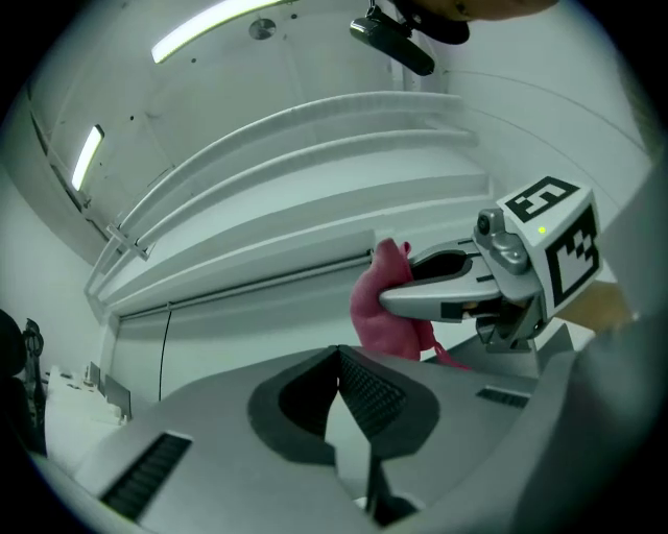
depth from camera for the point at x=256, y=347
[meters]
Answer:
It's about 0.739 m away.
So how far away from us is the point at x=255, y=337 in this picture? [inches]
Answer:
That's 30.3 in.
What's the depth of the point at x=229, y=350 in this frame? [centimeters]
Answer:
About 74.9 cm.
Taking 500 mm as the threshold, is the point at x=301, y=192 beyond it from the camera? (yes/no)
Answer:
yes
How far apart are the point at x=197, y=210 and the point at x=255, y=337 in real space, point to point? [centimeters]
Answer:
Close to 77.4 cm.
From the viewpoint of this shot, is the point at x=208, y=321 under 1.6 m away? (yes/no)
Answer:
yes
